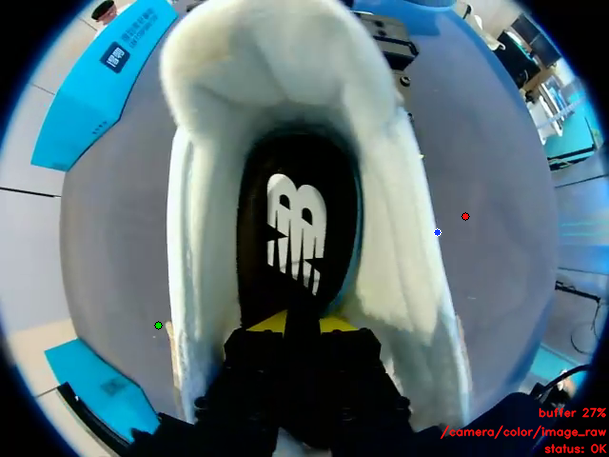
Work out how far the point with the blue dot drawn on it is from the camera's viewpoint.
approx. 5.0 inches
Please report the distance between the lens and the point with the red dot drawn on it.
approx. 4.9 inches
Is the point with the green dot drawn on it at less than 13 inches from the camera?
yes
